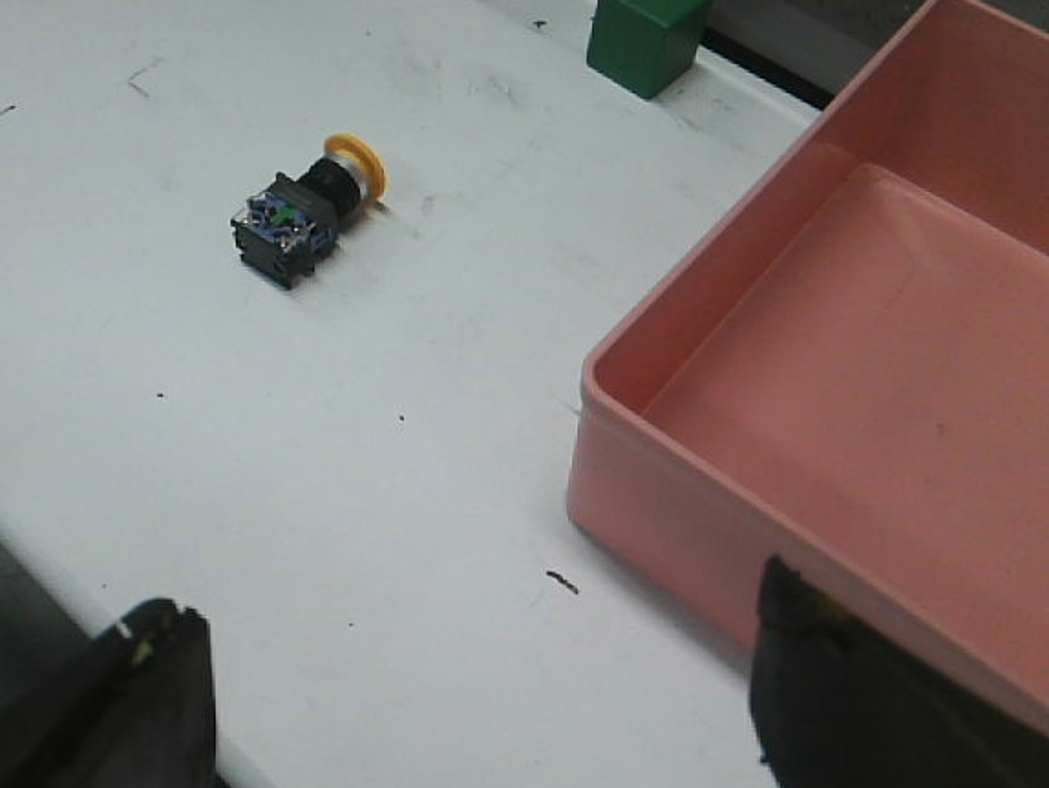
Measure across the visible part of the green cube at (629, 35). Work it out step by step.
Real span ~ 6.2 cm
Edges: (592, 28), (695, 50)
Apparent span = sqrt((695 - 592)**2 + (50 - 28)**2) = 105 px
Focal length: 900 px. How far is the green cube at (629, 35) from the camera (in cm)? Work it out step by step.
Distance from the camera = focal length * real span / apparent span = 900 * 6.2 / 105 = 53.1 cm
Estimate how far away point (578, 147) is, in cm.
51.0
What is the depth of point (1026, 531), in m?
0.392
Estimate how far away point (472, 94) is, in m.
0.527
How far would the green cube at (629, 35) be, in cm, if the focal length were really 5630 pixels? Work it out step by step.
Distance from the camera = focal length * real span / apparent span = 5630 * 6.2 / 105 = 332.4 cm
